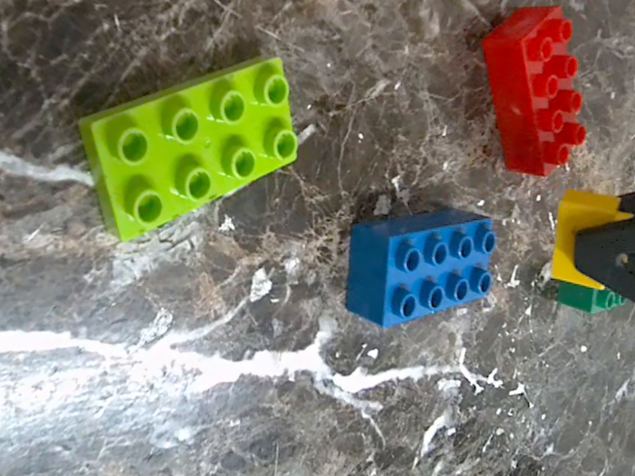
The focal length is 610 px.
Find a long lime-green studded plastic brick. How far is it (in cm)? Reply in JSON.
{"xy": [193, 141], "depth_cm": 16.7}
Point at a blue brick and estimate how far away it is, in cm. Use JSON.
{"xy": [417, 262], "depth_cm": 21.9}
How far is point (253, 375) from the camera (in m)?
0.211
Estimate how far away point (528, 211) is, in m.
0.308
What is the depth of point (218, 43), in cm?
18.3
